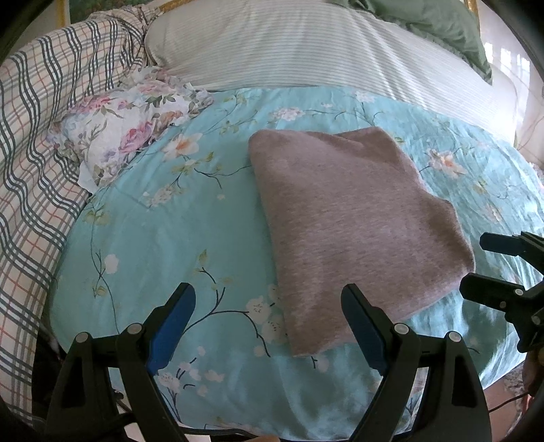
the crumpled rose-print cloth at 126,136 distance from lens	376 mm.
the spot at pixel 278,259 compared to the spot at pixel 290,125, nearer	The spot at pixel 278,259.
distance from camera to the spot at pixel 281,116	430 mm.
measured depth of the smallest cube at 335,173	No smallest cube visible.
